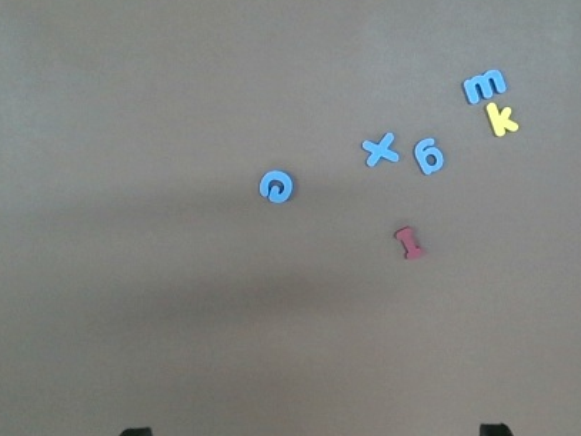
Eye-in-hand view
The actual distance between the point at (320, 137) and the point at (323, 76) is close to 58 mm.
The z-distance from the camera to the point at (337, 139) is 541 mm.
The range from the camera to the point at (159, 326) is 599 mm.
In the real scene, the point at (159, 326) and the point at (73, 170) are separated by 181 mm, point to point.
